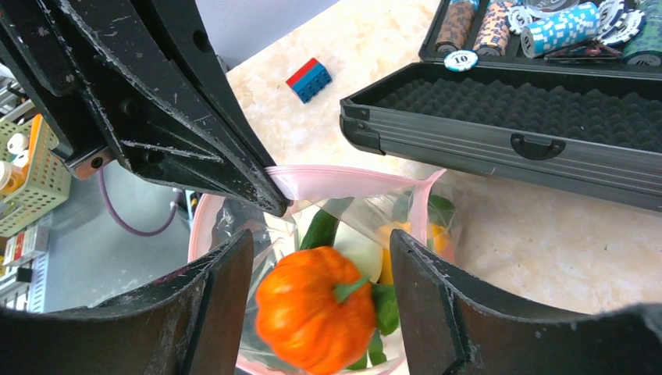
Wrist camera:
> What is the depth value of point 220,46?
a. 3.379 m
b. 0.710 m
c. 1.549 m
b.
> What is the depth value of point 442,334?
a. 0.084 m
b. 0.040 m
a.
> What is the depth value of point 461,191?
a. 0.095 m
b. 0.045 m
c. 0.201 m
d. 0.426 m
d.
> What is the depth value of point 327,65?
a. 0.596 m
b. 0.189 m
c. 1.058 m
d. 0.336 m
a.
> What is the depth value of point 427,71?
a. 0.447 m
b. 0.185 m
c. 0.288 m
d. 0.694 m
a.
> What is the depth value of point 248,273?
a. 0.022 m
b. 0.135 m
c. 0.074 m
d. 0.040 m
b.
